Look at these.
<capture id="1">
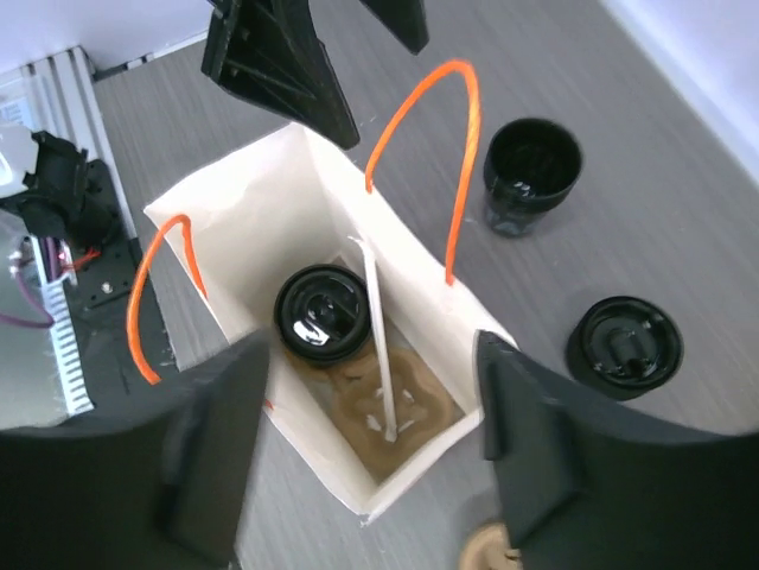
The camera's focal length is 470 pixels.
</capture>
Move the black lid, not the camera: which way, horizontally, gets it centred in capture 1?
left
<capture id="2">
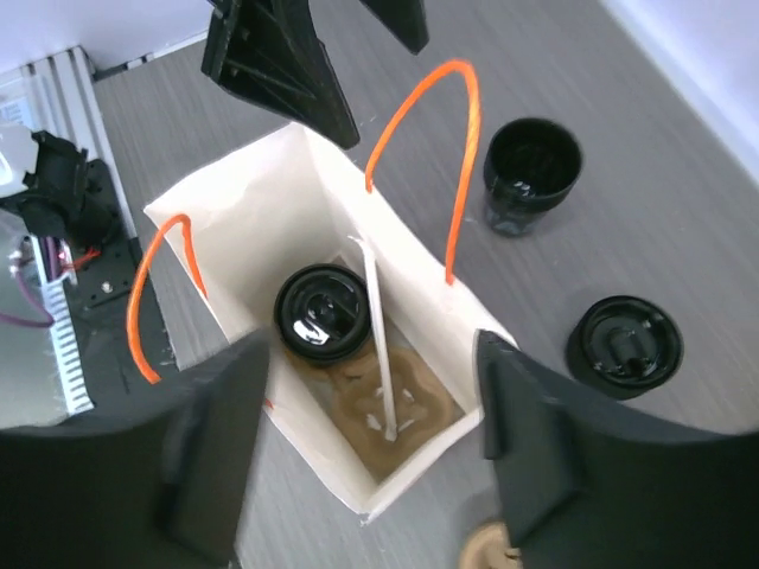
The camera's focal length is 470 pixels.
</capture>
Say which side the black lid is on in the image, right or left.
right
